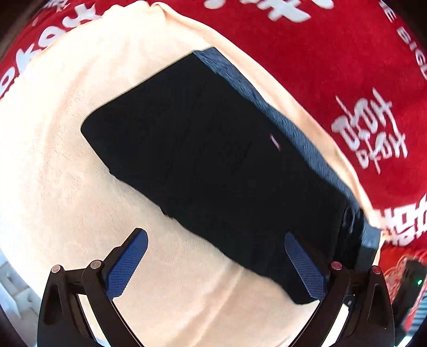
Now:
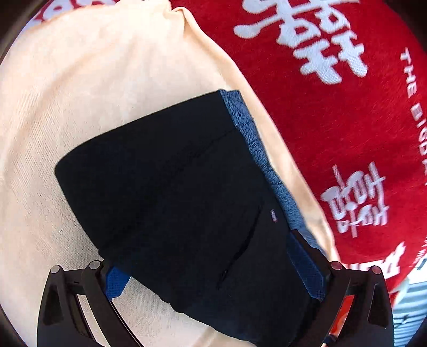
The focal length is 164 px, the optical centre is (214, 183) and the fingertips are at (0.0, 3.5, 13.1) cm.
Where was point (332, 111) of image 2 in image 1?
[314, 45]
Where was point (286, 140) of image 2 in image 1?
[280, 79]
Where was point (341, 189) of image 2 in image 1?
[350, 118]
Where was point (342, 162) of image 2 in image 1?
[343, 91]
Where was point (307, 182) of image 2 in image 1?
[314, 115]
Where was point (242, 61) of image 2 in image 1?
[221, 25]
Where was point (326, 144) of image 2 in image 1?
[321, 77]
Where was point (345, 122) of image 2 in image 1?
[332, 53]
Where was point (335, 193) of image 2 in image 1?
[345, 123]
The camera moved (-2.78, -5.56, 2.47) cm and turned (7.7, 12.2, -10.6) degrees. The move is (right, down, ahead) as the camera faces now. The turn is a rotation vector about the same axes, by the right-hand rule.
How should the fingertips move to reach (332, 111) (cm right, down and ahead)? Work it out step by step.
Match in image 1: (314, 45)
Lens distortion: too large to triangulate
Depth by eye ≈ 18.4 cm
Right of the camera ≈ 18.1 cm
Down from the camera ≈ -10.8 cm
From the fingertips = (right, down, depth) - fingertips = (18.1, -10.8, 18.4) - (0.0, 3.5, 13.1) = (18.1, -14.3, 5.3) cm
Is that point where the fingertips would close? no
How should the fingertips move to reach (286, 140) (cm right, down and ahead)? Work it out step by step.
Match in image 1: (280, 79)
Lens distortion: too large to triangulate
Depth by eye ≈ 24.0 cm
Right of the camera ≈ 11.6 cm
Down from the camera ≈ -6.9 cm
From the fingertips = (right, down, depth) - fingertips = (11.6, -6.9, 24.0) - (0.0, 3.5, 13.1) = (11.6, -10.4, 10.9) cm
Is that point where the fingertips would close? no
